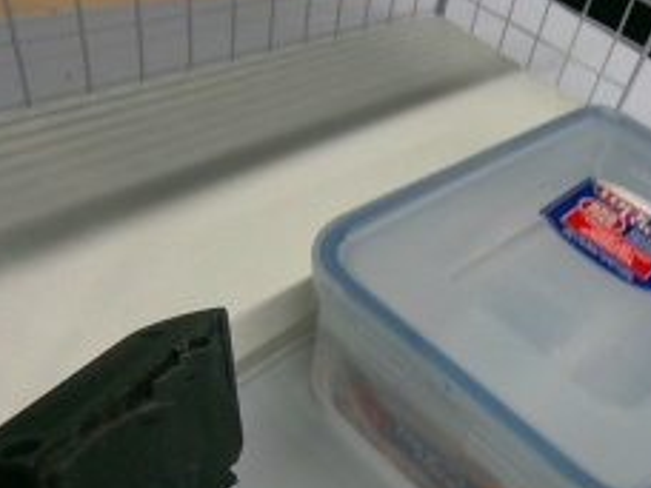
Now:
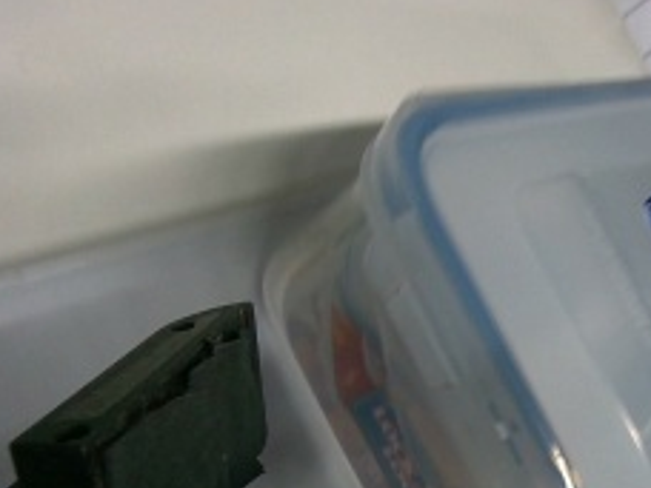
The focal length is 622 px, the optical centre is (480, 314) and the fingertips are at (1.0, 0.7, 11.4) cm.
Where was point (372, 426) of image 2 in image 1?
[402, 443]
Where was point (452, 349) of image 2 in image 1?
[392, 356]
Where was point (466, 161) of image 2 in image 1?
[379, 245]
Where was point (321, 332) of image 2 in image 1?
[349, 396]
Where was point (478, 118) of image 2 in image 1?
[379, 215]
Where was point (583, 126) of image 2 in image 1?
[479, 182]
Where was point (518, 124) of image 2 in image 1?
[419, 202]
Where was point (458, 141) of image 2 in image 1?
[367, 236]
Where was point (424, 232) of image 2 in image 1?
[349, 296]
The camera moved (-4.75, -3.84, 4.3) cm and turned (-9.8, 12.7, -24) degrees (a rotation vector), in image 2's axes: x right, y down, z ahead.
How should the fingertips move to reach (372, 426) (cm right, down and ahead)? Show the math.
Same point in image 1: (402, 443)
Lens distortion: small
Without the rotation = (402, 443) rotated by (9.8, -12.7, 24) degrees = (235, 268)
Shift in y = 268 − 426 = -158 px
Pixels from centre = 268 − 314 = -46 px
Depth = (focal length × move down − pixels from centre × move ahead) / shift = (622 × (-3.84) − (-46) × 4.3) / (-158) = (-2388.48 − (-197.8)) / (-158) = -2190.68 / (-158) = 13.9 cm
Right of the camera = (x − centre x) × depth / focal length = (372 − 480) × 13.9 / 622 = -2.4 cm
Down from the camera = (y − centre y) × depth / focal length = (426 − 314) × 13.9 / 622 = 2.5 cm
Offset = (right, down, depth) − fingertips = (-2.4, 2.5, 13.9) − (1.0, 0.7, 11.4) = (-3.4, 1.8, 2.5) cm
Would closing now pinch that exact spot? no
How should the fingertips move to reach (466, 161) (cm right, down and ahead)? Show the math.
Same point in image 1: (379, 245)
Lens distortion: small
Without the rotation = (379, 245) rotated by (9.8, -12.7, 24) degrees = (291, 60)
Shift in x = 291 − 466 = -175 px
Pixels from centre = 291 − 480 = -189 px
Depth = (focal length × move right − pixels from centre × move ahead) / shift = (622 × (-4.75) − (-189) × 4.3) / (-175) = (-2954.5 − (-812.7)) / (-175) = -2141.8 / (-175) = 12.2 cm
Right of the camera = (x − centre x) × depth / focal length = (466 − 480) × 12.2 / 622 = -0.3 cm
Down from the camera = (y − centre y) × depth / focal length = (161 − 314) × 12.2 / 622 = -3.0 cm
Offset = (right, down, depth) − fingertips = (-0.3, -3.0, 12.2) − (1.0, 0.7, 11.4) = (-1.3, -3.7, 0.8) cm
Would closing now pinch that exact spot? no
